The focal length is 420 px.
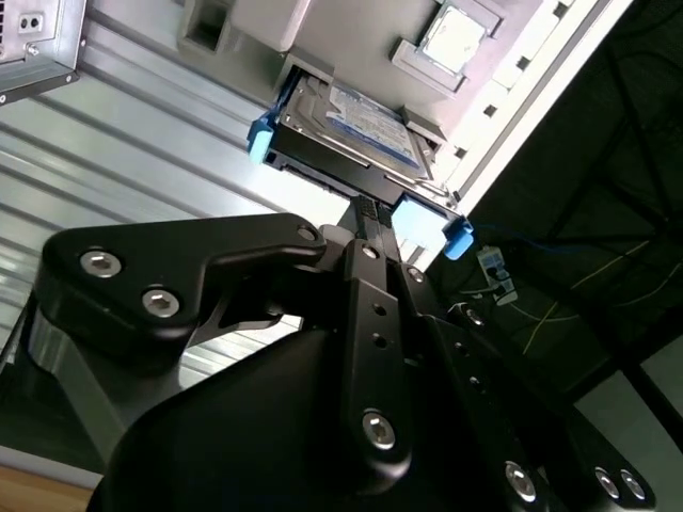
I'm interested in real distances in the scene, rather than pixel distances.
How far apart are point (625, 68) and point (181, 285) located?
133.9 cm

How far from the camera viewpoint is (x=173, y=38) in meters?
0.310

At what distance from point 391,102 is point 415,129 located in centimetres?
4.0

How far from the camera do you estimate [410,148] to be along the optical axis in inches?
10.15

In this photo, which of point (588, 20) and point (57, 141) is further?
point (57, 141)

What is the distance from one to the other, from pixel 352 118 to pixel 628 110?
115.6 cm

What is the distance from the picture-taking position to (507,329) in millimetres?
1498

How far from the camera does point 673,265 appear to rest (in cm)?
134.8

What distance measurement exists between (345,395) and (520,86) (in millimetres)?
330

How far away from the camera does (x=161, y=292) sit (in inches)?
2.91

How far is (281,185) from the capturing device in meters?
0.372

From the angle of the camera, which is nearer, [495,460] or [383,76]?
[495,460]

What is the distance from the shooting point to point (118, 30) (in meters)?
0.308

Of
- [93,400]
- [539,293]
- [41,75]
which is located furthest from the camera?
[539,293]

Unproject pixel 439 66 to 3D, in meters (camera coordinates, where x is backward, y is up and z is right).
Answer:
(-0.301, 0.135, 0.071)

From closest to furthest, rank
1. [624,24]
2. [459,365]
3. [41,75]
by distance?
1. [459,365]
2. [41,75]
3. [624,24]

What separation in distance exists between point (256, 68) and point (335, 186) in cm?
16.6

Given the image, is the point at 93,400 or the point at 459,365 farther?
the point at 459,365

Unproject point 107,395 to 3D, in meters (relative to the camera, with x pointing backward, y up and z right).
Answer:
(-0.065, -0.022, -0.036)

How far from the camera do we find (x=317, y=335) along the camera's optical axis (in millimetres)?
90

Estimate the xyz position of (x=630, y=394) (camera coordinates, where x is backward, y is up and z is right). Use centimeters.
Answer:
(-145.9, -49.0, 101.4)

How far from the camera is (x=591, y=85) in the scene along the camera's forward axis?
1.087 m

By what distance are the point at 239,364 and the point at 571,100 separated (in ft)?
4.207
